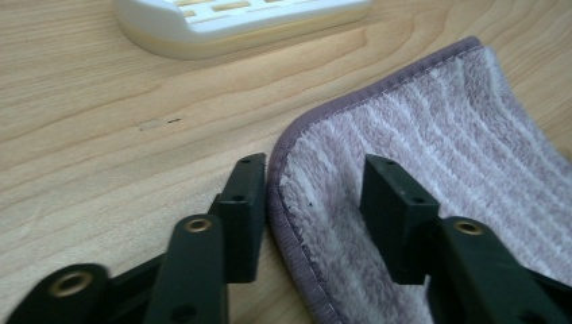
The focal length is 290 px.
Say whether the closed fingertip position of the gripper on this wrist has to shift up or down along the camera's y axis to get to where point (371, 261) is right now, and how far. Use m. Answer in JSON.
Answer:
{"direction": "down", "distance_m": 0.024}

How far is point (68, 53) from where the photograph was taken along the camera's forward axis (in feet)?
0.433

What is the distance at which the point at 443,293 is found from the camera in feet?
0.214

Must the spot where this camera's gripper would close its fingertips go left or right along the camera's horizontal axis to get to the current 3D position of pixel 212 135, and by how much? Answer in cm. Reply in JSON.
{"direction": "left", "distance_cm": 4.1}

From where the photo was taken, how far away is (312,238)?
0.355 feet

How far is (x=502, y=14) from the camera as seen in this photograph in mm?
256

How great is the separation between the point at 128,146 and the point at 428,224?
0.354ft

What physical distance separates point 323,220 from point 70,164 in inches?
3.76

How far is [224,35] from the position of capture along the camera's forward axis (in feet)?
0.467

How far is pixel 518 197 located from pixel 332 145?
4.03 inches

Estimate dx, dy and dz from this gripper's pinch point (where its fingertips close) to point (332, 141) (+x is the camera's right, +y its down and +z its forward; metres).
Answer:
(0.010, -0.016, 0.011)

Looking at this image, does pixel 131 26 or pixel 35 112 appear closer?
pixel 35 112

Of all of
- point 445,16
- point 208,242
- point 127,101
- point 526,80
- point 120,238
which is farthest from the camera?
point 445,16

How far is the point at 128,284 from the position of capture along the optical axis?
0.062 meters

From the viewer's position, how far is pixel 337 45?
179 millimetres

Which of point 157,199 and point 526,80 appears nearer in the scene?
point 157,199

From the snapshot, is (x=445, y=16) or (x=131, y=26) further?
(x=445, y=16)

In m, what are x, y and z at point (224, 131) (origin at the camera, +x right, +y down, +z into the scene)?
(-0.027, -0.013, 0.128)

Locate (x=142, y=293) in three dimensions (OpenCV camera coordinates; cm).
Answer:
(-3.1, 2.8, 6.3)

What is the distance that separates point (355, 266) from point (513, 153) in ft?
0.411

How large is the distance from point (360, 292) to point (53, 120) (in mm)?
134

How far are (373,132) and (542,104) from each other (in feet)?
0.462

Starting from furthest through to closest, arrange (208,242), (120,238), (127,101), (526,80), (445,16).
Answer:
(445,16) > (526,80) > (127,101) > (120,238) > (208,242)

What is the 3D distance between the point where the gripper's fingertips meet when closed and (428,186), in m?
0.053

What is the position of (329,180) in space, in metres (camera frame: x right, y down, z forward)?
(0.017, 0.007, 0.112)

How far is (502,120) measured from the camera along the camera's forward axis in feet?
0.567

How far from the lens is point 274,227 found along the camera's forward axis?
0.361 feet
